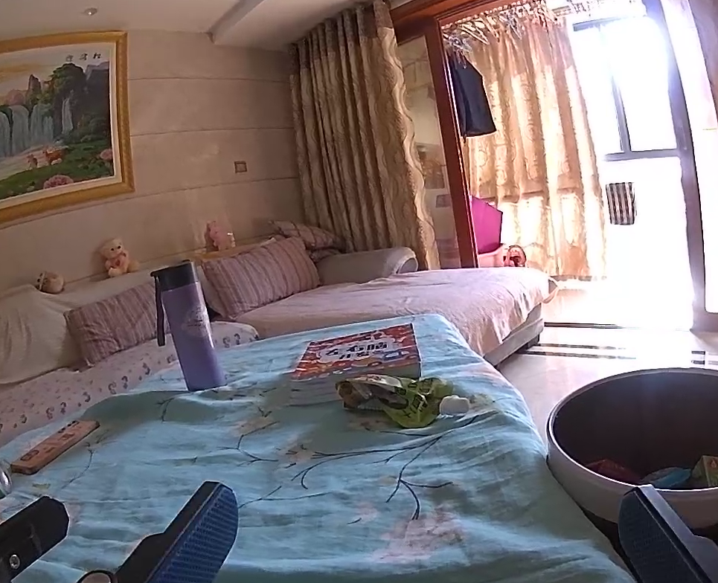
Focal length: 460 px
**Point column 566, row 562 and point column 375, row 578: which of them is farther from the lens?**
point column 375, row 578

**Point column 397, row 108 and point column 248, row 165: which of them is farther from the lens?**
point column 248, row 165

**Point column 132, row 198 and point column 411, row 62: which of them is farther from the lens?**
point column 411, row 62

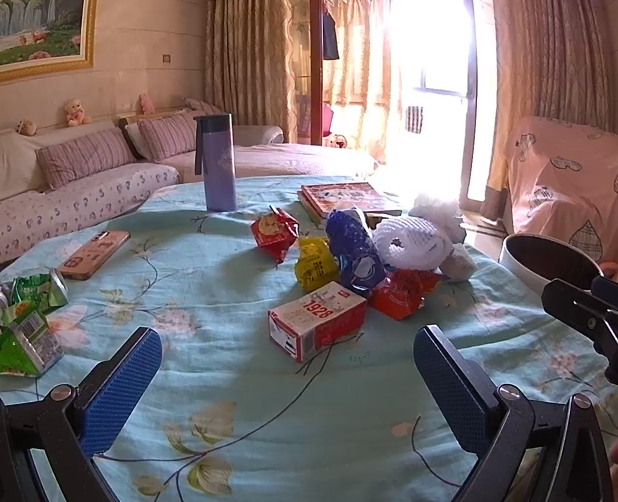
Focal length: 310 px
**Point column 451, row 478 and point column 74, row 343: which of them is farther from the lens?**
point column 74, row 343

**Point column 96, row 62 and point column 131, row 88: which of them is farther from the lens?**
point column 131, row 88

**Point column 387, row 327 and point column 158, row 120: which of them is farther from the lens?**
point column 158, row 120

